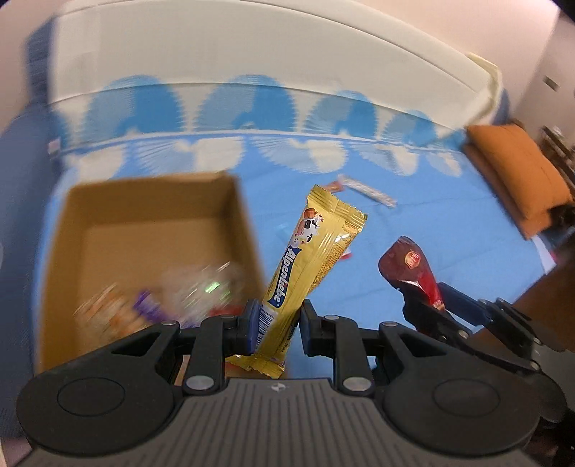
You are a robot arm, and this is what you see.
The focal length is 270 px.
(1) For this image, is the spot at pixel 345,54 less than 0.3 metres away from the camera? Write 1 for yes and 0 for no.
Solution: 0
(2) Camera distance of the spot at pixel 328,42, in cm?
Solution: roughly 54.3 centimetres
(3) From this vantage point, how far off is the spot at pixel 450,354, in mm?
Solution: roughly 64 millimetres
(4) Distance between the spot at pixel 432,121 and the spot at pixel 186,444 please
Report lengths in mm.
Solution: roughly 1080 millimetres
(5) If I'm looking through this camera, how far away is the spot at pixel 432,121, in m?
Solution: roughly 0.809 metres
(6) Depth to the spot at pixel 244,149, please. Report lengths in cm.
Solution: roughly 63.0 centimetres
